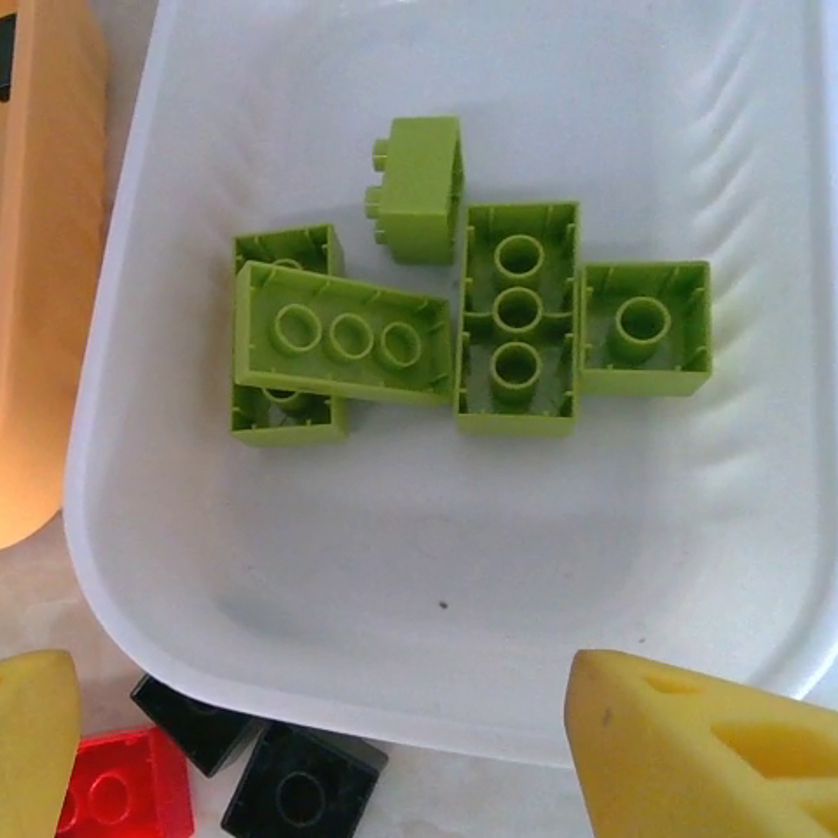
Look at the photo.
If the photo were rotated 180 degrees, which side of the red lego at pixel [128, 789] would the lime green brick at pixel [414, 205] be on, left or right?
left

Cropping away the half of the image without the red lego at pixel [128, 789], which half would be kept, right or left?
left

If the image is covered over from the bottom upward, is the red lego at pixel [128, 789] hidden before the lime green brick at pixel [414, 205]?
yes

